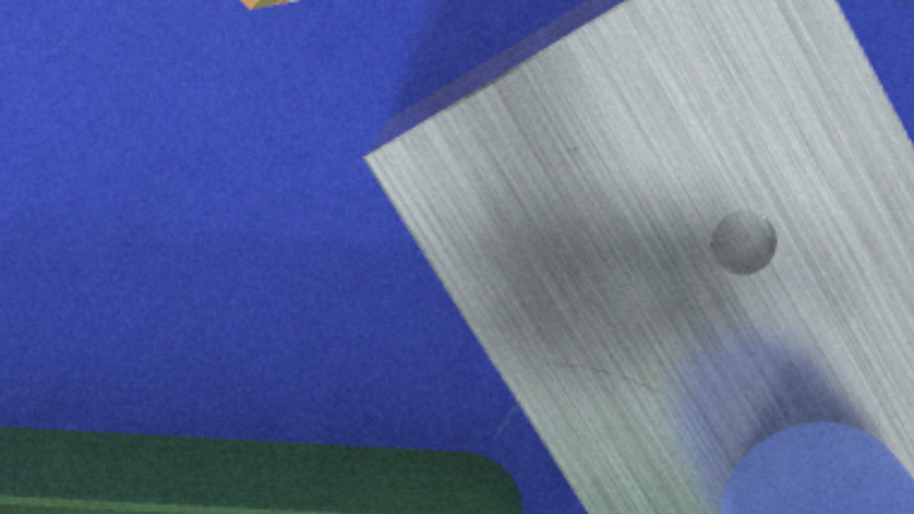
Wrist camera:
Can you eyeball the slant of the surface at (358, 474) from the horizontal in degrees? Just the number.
90
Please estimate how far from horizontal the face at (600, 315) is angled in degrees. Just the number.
0
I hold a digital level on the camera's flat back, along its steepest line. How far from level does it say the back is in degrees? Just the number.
14
